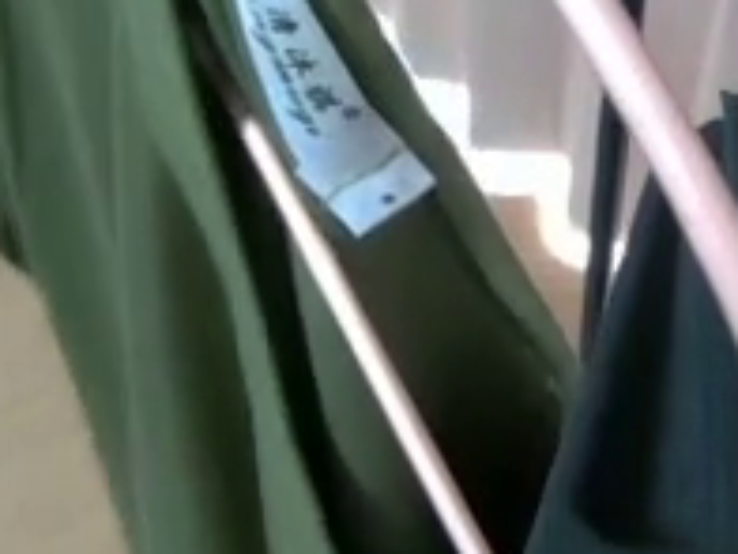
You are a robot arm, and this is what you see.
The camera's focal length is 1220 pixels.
Estimate the camera's range to the point at x=88, y=552. A rough figure will do. Tell me briefly.
It's about 1.4 m away.
What's the depth of the point at x=728, y=28 in this frame? A rough figure will do. Tell me briefly.
Estimated at 1.0 m.
What's the camera-distance offset of the point at x=446, y=77 beyond the point at x=525, y=58? A rough figure will do. Tell me briefly.
0.2 m behind.
Based on this photo, what's the distance between the point at x=88, y=552 and the point at x=446, y=77? A rough figure will do. Tell me briefly.
Close to 0.6 m.
